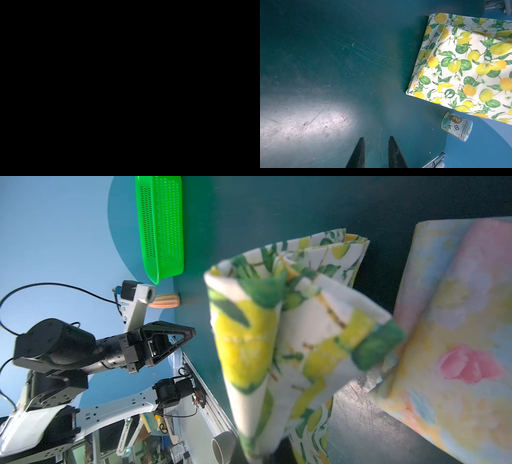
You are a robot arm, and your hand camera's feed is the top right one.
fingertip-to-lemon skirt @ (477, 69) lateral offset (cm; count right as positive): 18.7
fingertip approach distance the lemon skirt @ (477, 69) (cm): 12.9
